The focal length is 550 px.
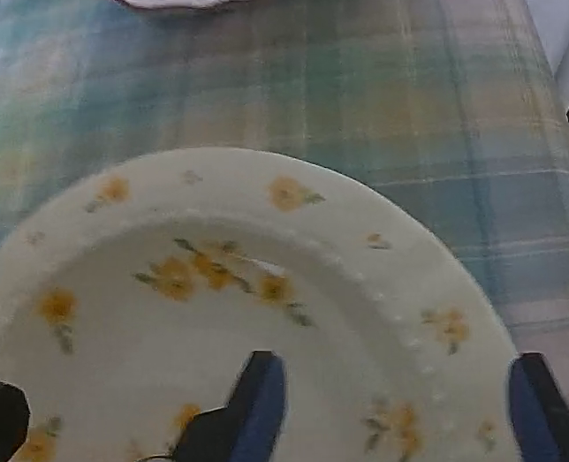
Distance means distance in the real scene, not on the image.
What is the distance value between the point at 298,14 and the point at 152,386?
0.188m

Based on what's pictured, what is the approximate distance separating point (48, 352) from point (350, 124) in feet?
0.496

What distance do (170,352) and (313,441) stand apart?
5.7cm

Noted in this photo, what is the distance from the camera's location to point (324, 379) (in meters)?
0.167

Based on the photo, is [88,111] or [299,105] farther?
[88,111]

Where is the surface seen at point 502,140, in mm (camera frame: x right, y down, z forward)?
(89, -38, 210)

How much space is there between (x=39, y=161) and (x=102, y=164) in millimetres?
40

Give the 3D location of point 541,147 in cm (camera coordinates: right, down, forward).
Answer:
(10.5, -3.5, 20.6)

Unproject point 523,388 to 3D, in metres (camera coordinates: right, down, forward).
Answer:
(0.046, 0.032, 0.098)

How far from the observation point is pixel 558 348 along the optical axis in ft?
0.568

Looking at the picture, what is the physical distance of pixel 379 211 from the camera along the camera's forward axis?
0.162 meters

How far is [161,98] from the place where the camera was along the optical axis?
0.254 m

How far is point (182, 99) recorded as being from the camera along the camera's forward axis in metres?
0.251

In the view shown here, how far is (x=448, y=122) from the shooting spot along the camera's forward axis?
0.219 metres

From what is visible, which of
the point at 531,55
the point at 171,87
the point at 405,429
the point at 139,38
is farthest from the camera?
the point at 139,38

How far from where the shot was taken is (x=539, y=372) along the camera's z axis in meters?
0.098

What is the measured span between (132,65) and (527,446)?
252 millimetres

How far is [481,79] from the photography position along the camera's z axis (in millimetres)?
225

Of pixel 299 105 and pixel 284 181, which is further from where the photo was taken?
pixel 299 105

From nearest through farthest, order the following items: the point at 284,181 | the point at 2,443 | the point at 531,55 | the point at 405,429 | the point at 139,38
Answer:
the point at 2,443 < the point at 405,429 < the point at 284,181 < the point at 531,55 < the point at 139,38

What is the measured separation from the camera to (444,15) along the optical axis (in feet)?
0.802
